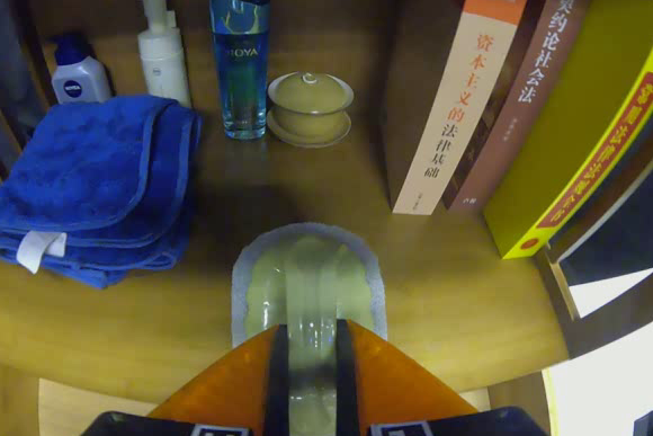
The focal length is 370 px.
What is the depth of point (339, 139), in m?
0.378
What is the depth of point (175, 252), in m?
0.265
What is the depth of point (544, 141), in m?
0.237
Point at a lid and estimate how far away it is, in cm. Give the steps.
Pixel: (310, 92)
Endpoints: (269, 93), (352, 93)
Apparent size = 352 - 269 = 83 px
Physical size ~ 8.3 cm
Distance = focal length * physical size / apparent size = 370 * 8.3 / 83 = 37.0 cm
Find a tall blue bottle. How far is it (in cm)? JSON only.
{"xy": [239, 5], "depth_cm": 26.4}
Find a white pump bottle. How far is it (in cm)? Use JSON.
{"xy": [159, 42], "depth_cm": 31.1}
